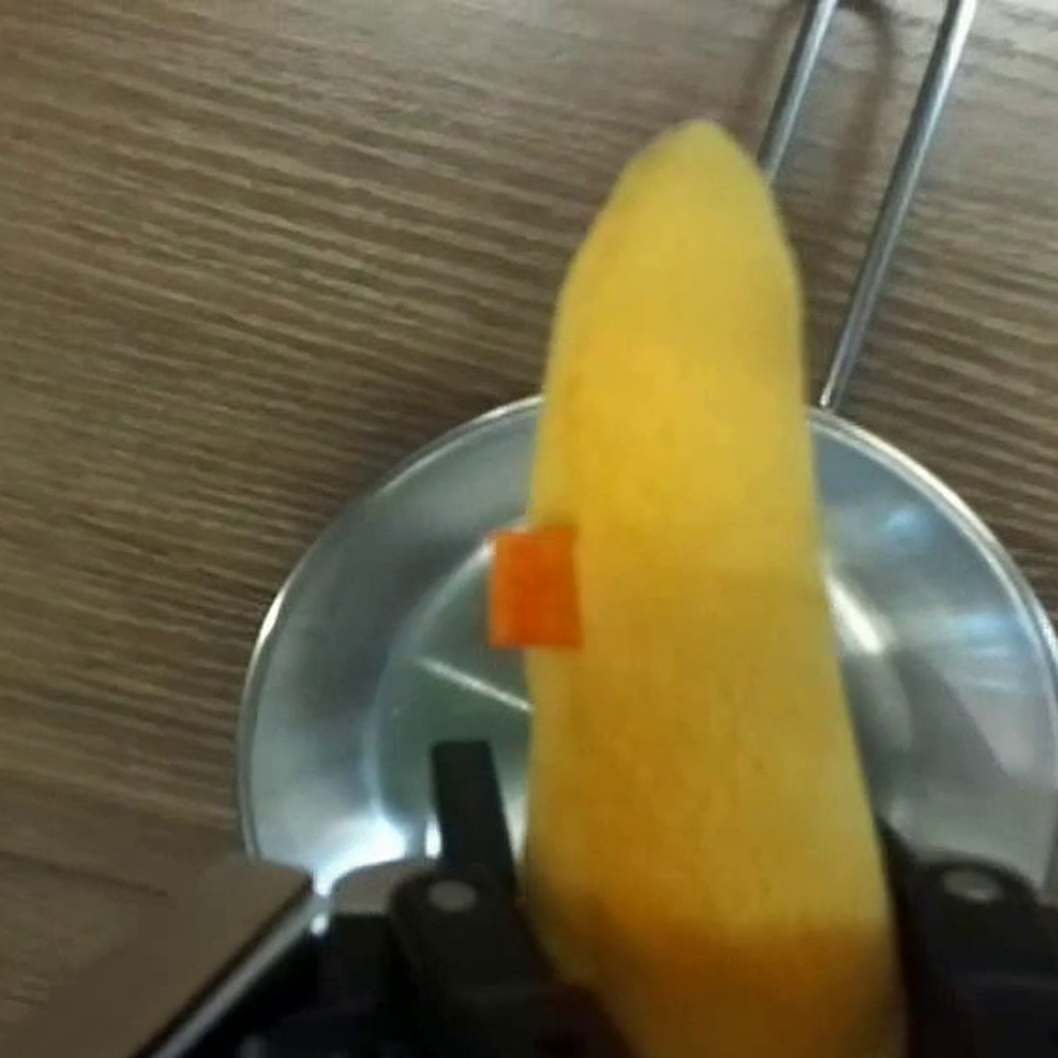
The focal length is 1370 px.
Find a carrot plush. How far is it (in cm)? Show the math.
Position in the image: (700, 846)
Endpoints: (526, 660), (829, 616)
Apparent size = sqrt((829 - 526)^2 + (660 - 616)^2) = 306 px
True size ≈ 2.9 cm
Depth = focal length * true size / apparent size = 1370 * 2.9 / 306 = 13.0 cm
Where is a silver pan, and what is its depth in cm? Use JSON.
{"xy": [377, 668], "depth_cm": 25.1}
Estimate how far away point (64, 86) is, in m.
0.24
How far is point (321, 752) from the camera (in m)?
0.25
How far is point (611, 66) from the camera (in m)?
0.22
